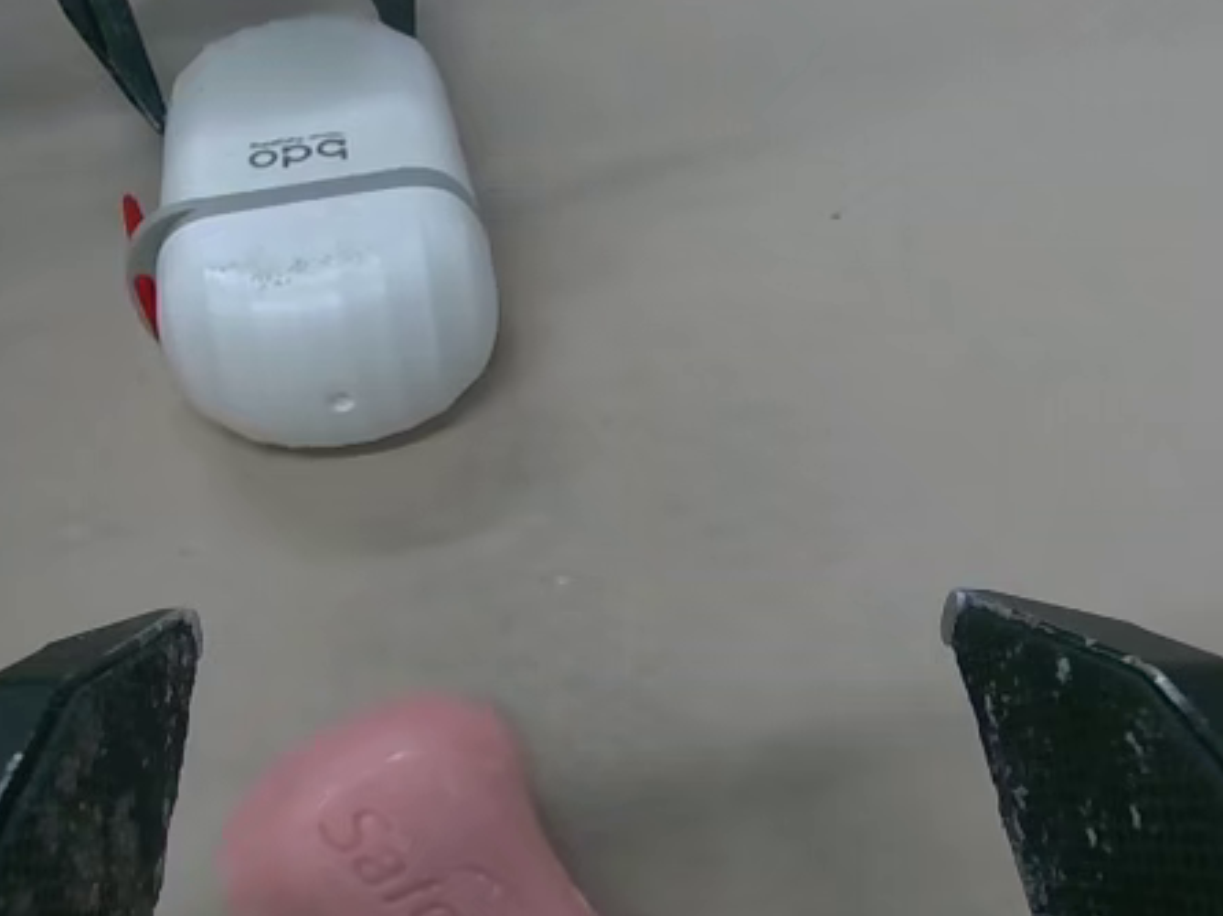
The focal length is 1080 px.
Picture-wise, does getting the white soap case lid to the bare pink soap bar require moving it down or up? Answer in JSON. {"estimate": "down"}
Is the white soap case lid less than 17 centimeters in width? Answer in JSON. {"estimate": true}
